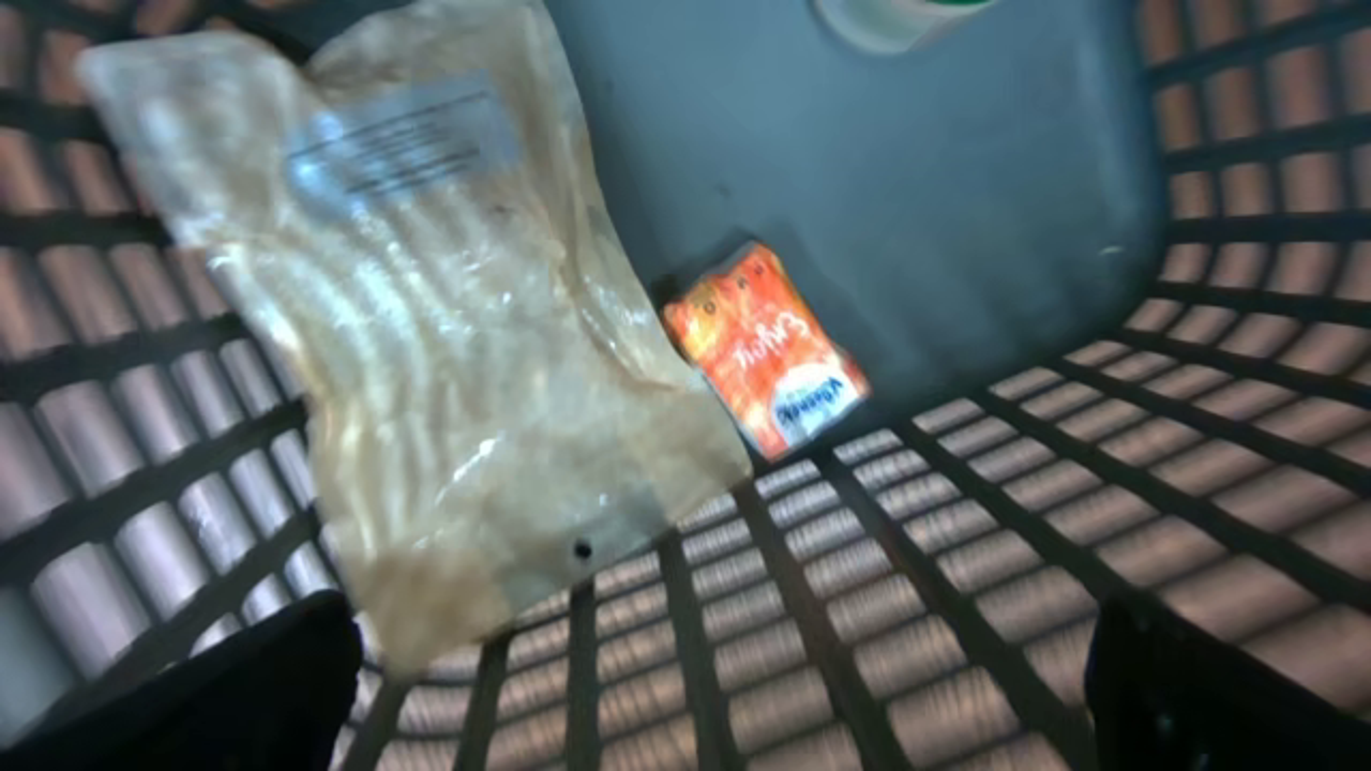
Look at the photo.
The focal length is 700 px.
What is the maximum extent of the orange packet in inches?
3.1 inches
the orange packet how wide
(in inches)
1.9 inches
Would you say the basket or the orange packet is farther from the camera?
The orange packet
